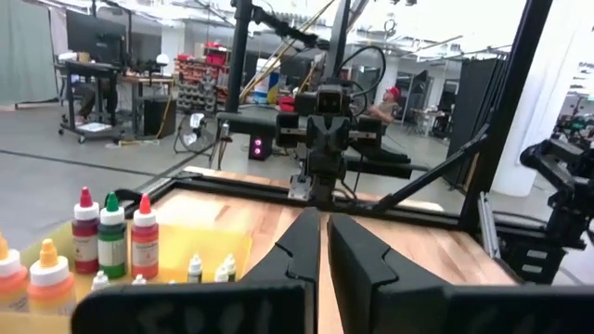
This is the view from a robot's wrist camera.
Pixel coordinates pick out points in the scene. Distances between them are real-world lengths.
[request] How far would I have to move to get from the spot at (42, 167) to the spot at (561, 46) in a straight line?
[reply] Around 5.356 m.
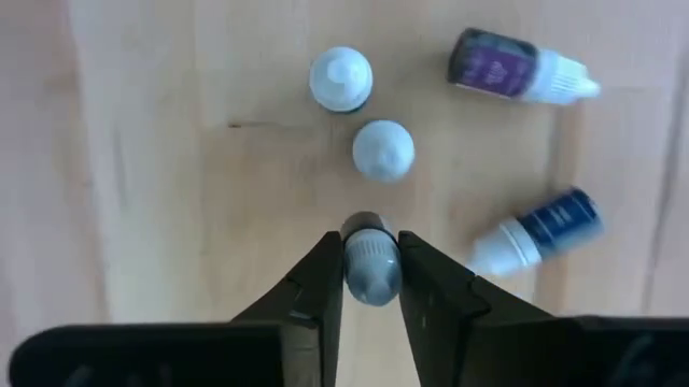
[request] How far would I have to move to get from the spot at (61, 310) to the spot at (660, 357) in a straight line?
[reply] Around 0.195 m.
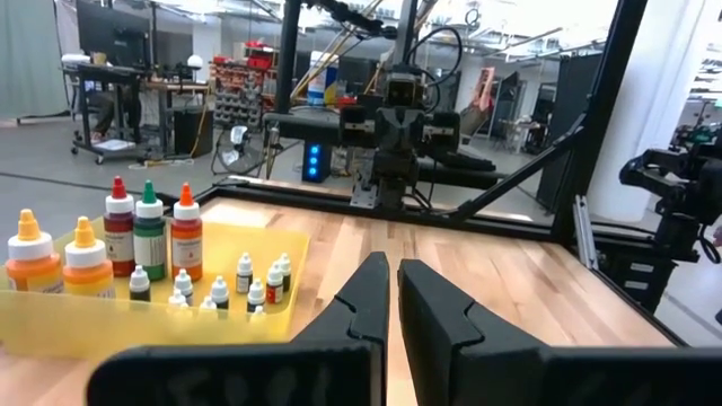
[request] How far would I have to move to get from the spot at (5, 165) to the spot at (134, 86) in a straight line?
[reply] Around 1.245 m.
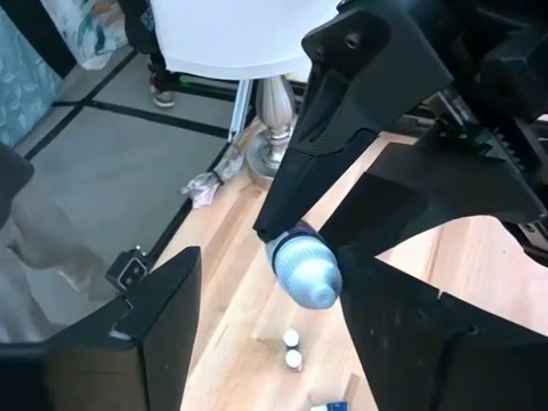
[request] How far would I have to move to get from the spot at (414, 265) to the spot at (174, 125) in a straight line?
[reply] Around 1.777 m.
